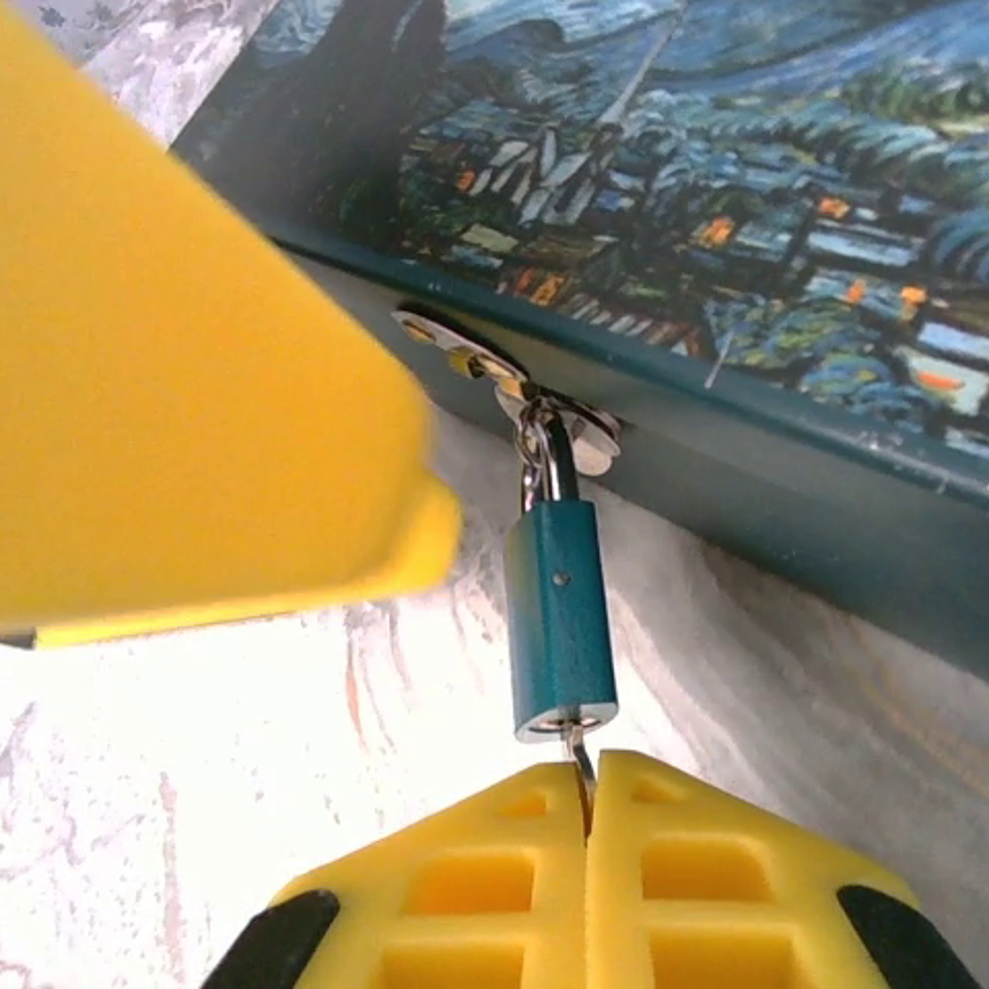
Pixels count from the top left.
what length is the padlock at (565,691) 3.9 centimetres
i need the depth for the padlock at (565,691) 8.5 centimetres
